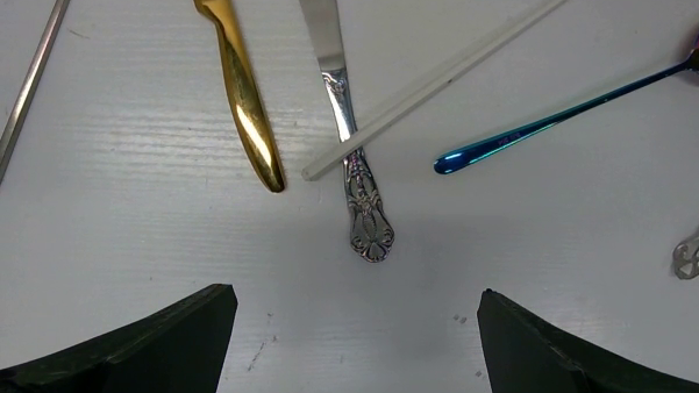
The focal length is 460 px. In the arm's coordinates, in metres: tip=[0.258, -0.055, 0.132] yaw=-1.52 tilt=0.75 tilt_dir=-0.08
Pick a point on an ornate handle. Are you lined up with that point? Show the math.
Ornate handle: at (696, 255)
Going straight down, the gripper lands at: (338, 244)
Gap right in the picture ≈ 0.235 m
Gap up in the picture ≈ -0.009 m
Picture right, in the arm's axes = (cos(yaw), sin(yaw)) = (cos(-1.52), sin(-1.52)) = (0.051, -0.999)
Picture up, in the arm's axes = (-sin(yaw), cos(yaw)) = (0.999, 0.051)
Move = gap right × picture right + gap up × picture up = 0.235 × (0.051, -0.999) + (-0.009) × (0.999, 0.051) = (0.003, -0.235) m
Goal = tip + move = (0.258, -0.055) + (0.003, -0.235) = (0.261, -0.290) m
Length of the move = √(0.003² + (-0.235)²) = 0.235 m
Lined up (within 0.02 m)? 0.235 ≥ 0.02, so no
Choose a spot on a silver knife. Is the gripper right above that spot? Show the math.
Silver knife: at (373, 236)
Going straight down, the gripper lands at: (338, 244)
Gap right in the picture ≈ 0.020 m
Gap up in the picture ≈ 0.005 m
Picture right, in the arm's axes = (cos(yaw), sin(yaw)) = (cos(-1.52), sin(-1.52)) = (0.051, -0.999)
Picture up, in the arm's axes = (-sin(yaw), cos(yaw)) = (0.999, 0.051)
Move = gap right × picture right + gap up × picture up = 0.020 × (0.051, -0.999) + 0.005 × (0.999, 0.051) = (0.006, -0.020) m
Goal = tip + move = (0.258, -0.055) + (0.006, -0.020) = (0.264, -0.075) m
Length of the move = √(0.006² + (-0.020)²) = 0.021 m
Lined up (within 0.02 m)? 0.021 ≥ 0.02, so no
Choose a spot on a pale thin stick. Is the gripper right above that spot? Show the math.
Pale thin stick: at (440, 77)
Going straight down, the gripper lands at: (338, 244)
Gap right in the picture ≈ 0.058 m
Gap up in the picture ≈ 0.096 m
Picture right, in the arm's axes = (cos(yaw), sin(yaw)) = (cos(-1.52), sin(-1.52)) = (0.051, -0.999)
Picture up, in the arm's axes = (-sin(yaw), cos(yaw)) = (0.999, 0.051)
Move = gap right × picture right + gap up × picture up = 0.058 × (0.051, -0.999) + 0.096 × (0.999, 0.051) = (0.099, -0.053) m
Goal = tip + move = (0.258, -0.055) + (0.099, -0.053) = (0.357, -0.108) m
Length of the move = √(0.099² + (-0.053)²) = 0.112 m
Lined up (within 0.02 m)? 0.112 ≥ 0.02, so no
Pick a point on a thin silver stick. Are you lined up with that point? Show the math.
Thin silver stick: at (14, 126)
Going straight down, the gripper lands at: (338, 244)
Gap right in the picture ≈ -0.172 m
Gap up in the picture ≈ 0.067 m
Picture right, in the arm's axes = (cos(yaw), sin(yaw)) = (cos(-1.52), sin(-1.52)) = (0.051, -0.999)
Picture up, in the arm's axes = (-sin(yaw), cos(yaw)) = (0.999, 0.051)
Move = gap right × picture right + gap up × picture up = -0.172 × (0.051, -0.999) + 0.067 × (0.999, 0.051) = (0.058, 0.175) m
Goal = tip + move = (0.258, -0.055) + (0.058, 0.175) = (0.316, 0.120) m
Length of the move = √(0.058² + 0.175²) = 0.184 m
Lined up (within 0.02 m)? 0.184 ≥ 0.02, so no
